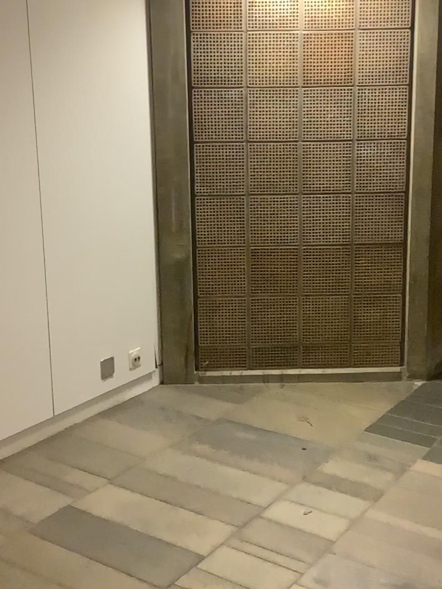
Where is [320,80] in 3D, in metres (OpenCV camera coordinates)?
(0.46, -0.99, 3.77)

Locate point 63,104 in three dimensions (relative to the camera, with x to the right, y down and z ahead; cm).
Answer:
(-64, -77, 335)

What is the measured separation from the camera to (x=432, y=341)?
13.9 ft

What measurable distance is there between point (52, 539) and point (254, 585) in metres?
0.70

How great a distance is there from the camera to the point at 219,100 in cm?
381

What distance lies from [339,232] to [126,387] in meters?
1.25

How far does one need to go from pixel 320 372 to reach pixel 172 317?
78cm

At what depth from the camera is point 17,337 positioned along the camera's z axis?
10.9 feet

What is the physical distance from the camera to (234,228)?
3.96m

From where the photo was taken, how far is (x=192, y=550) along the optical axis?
8.82 ft

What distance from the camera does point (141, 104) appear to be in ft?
12.2

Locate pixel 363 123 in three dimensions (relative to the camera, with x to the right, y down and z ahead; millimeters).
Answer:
(666, -801, 3822)

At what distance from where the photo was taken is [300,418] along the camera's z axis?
3.69m

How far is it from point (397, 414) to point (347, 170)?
1.15 metres

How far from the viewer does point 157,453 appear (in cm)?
339

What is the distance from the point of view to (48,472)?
127 inches
